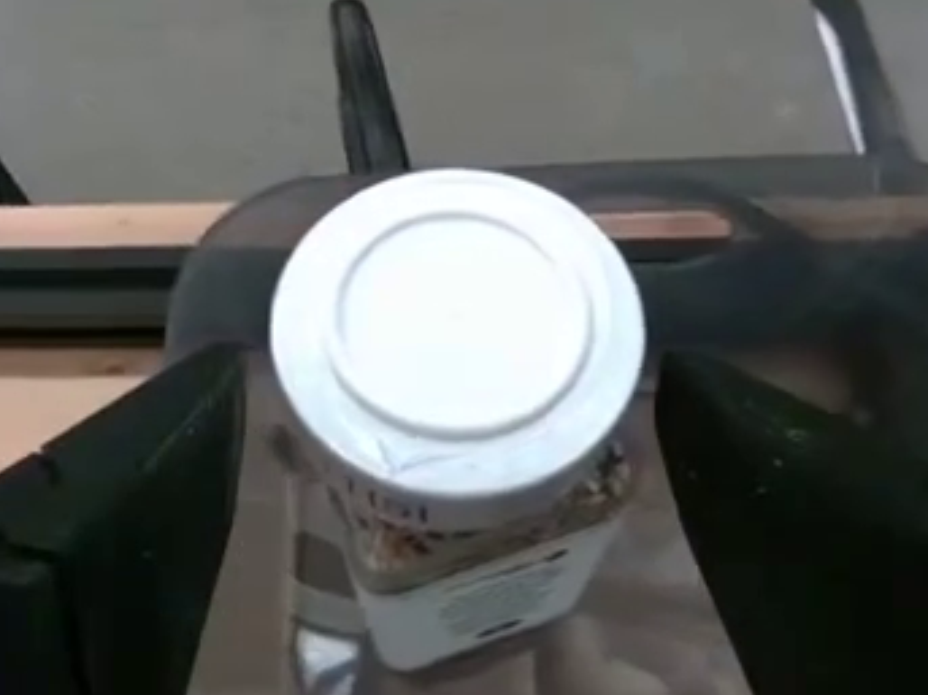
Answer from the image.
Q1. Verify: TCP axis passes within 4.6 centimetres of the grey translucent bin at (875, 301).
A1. no

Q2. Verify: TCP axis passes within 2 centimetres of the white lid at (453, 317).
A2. yes

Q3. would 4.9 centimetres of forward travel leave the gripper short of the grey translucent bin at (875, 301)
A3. yes

